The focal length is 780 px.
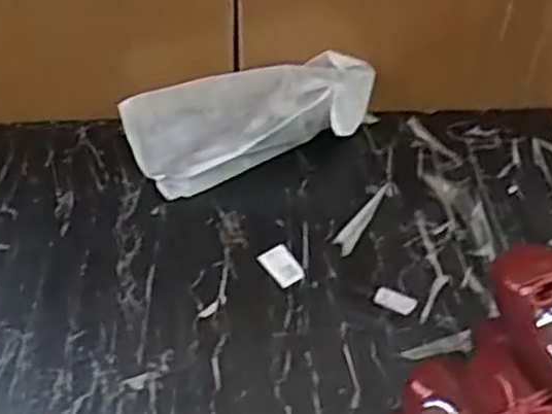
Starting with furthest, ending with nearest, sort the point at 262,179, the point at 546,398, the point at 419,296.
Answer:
the point at 262,179, the point at 419,296, the point at 546,398

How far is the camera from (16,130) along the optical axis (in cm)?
99.4

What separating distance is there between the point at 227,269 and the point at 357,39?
0.317 m

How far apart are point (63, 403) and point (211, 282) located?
0.640ft

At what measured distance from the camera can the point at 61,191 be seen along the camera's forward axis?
3.008 ft

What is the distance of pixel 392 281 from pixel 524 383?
34.3 cm

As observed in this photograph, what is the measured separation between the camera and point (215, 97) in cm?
90.5

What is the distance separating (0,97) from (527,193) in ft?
2.180

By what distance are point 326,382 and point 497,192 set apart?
315mm

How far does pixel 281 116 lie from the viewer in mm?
904

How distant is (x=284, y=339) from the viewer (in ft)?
2.586

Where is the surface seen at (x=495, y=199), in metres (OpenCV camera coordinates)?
(0.251, -0.009, 0.899)

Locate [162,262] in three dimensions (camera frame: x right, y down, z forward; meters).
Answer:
(-0.124, 0.060, 0.851)

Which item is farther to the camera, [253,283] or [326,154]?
[326,154]

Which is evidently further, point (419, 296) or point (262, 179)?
point (262, 179)

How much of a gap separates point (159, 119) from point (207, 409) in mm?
349

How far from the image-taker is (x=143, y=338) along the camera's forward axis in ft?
2.582

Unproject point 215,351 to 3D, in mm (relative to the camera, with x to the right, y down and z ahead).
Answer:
(-60, 144, 779)

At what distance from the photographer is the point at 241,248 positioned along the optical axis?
2.842ft

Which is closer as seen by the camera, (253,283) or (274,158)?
(253,283)

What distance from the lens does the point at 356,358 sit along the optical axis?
2.543 ft

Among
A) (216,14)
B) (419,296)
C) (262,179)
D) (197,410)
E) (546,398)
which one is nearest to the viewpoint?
(546,398)

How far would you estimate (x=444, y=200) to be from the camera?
0.904 metres
